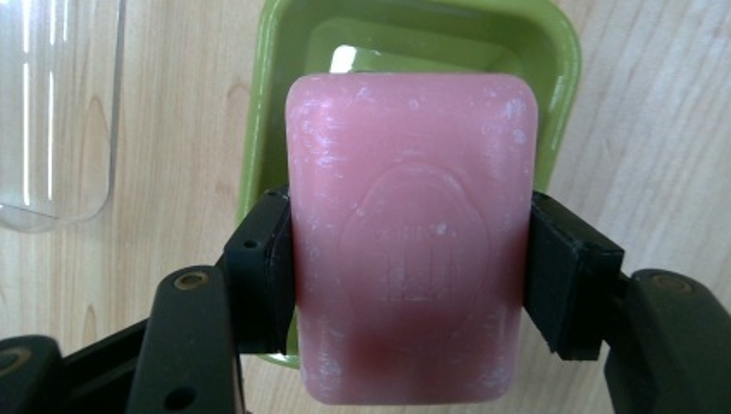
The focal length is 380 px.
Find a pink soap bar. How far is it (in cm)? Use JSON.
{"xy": [412, 144], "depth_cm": 7.2}
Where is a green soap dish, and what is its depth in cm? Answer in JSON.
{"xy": [504, 37], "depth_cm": 11.4}
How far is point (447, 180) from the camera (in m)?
0.073
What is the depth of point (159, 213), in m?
0.165
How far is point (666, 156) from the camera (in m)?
0.135
